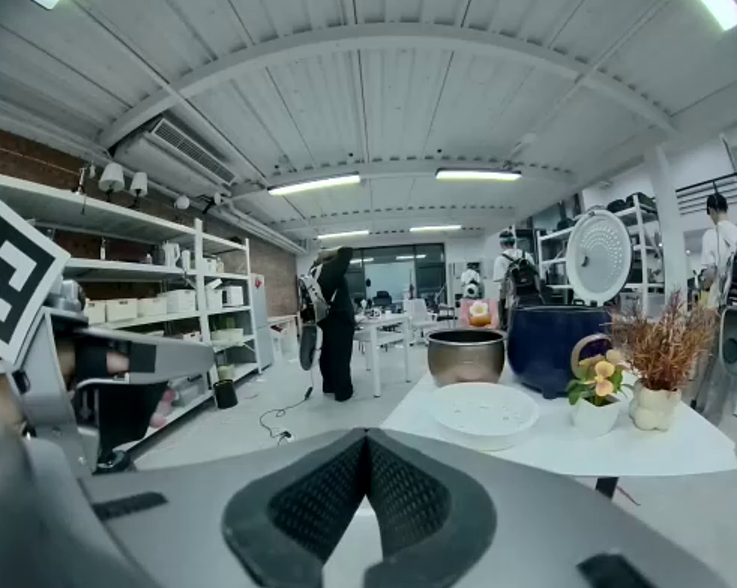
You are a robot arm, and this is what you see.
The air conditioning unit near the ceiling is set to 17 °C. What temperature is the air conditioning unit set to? The air conditioning unit is set to 17 °C.
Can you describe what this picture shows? A gripper points into a large white room with shelves along the left, several people standing around, and a table holding a cooker, a metallic pot, a white dish and plants.
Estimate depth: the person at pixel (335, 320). ~2.06 m
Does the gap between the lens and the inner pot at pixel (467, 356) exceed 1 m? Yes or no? no
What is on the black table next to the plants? The table is white, not black.
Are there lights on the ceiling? Yes, there are several lights on the ceiling.
